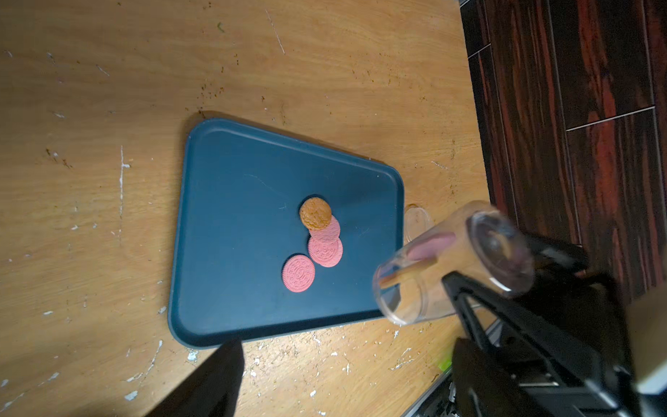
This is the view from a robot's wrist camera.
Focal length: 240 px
- lens-to-tray at (231,204) distance (cm): 27
- lens-to-point at (70,36) distance (cm): 22
- lens-to-point at (189,233) distance (cm): 25
- lens-to-point at (562,135) distance (cm): 47
- lens-to-point at (488,369) distance (cm): 7
- lens-to-point at (499,62) distance (cm): 54
- the point at (250,114) distance from lens (cm): 29
